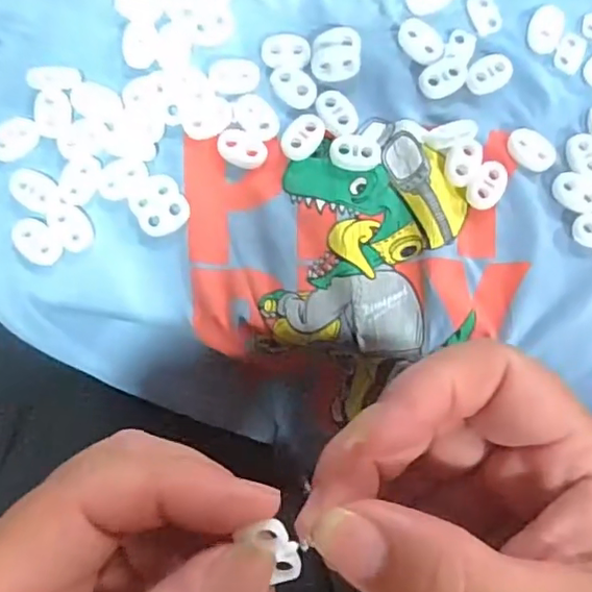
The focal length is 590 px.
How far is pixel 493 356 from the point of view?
0.137 meters

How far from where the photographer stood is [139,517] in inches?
4.85

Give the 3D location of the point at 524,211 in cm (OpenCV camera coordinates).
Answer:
(10.3, -3.8, 26.3)

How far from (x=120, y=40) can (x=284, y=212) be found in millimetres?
111

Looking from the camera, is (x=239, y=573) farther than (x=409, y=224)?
No

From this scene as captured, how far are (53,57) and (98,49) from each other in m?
0.020

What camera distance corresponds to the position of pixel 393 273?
0.260 meters

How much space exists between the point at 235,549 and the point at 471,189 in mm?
191

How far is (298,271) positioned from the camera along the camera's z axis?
260 mm

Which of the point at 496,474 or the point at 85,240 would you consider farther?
the point at 85,240

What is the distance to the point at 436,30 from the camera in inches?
11.02

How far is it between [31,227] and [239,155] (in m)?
0.094

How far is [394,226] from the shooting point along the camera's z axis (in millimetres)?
264

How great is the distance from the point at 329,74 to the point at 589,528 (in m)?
0.218

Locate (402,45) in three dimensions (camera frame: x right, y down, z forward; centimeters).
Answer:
(5.0, -11.5, 28.0)

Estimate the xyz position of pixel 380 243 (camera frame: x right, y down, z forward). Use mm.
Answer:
(38, -23, 263)

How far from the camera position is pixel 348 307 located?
25.4 centimetres

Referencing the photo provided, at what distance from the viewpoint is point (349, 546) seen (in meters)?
0.127

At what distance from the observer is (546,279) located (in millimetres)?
255

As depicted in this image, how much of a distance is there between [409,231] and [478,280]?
0.124ft

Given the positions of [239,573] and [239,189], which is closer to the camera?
[239,573]
